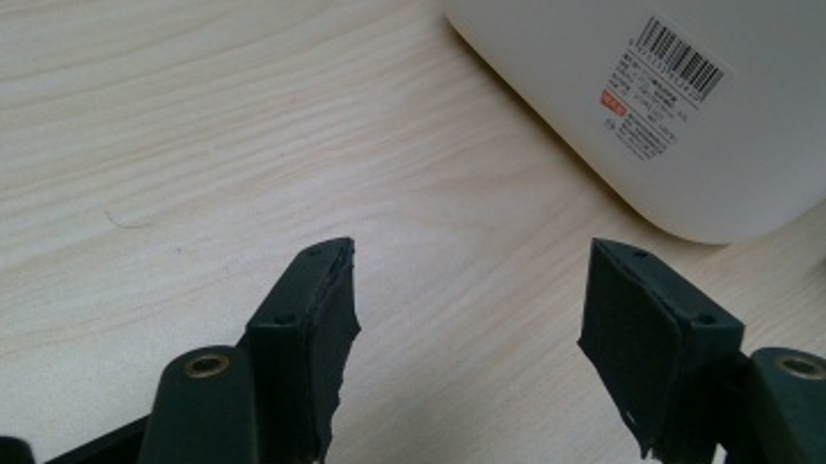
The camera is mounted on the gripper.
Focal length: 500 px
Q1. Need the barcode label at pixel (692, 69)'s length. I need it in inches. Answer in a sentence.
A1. The real-world length of the barcode label at pixel (692, 69) comes to approximately 0.9 inches.

